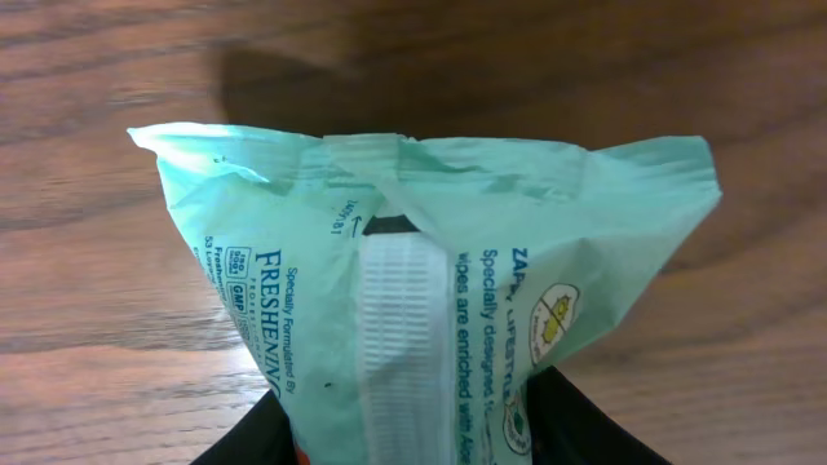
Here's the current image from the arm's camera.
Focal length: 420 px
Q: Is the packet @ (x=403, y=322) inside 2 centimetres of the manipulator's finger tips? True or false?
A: false
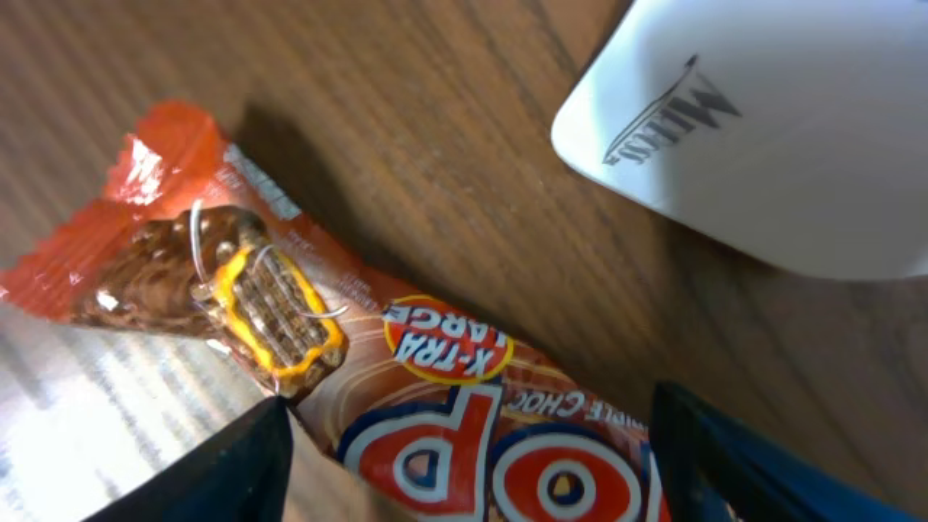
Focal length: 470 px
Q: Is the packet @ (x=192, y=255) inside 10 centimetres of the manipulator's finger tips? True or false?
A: true
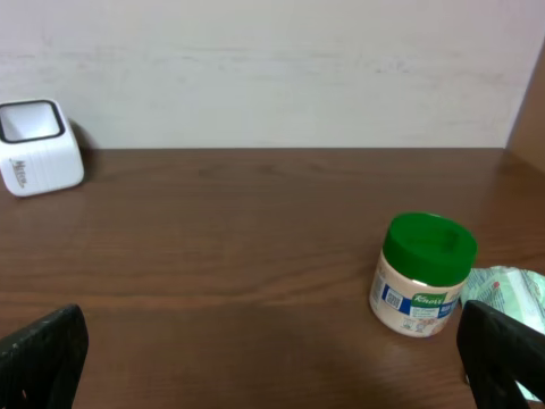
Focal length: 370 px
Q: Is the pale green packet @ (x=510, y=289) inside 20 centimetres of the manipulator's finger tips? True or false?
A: false
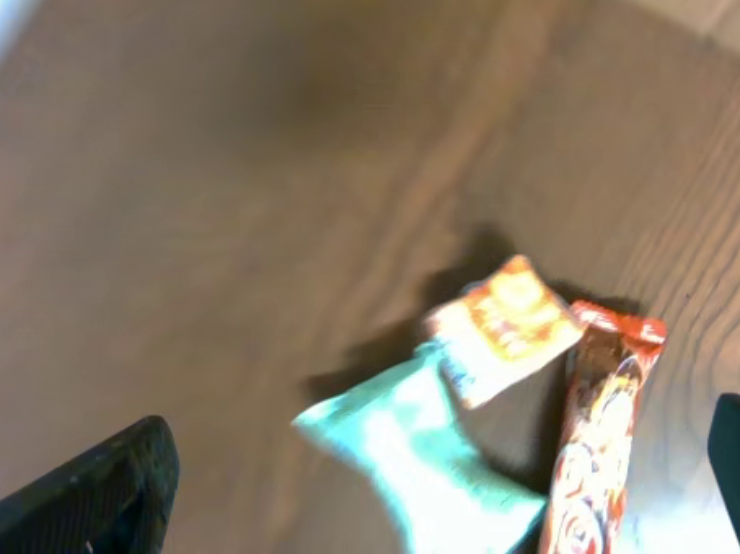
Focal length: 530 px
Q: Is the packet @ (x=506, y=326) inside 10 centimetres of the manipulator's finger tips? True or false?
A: false
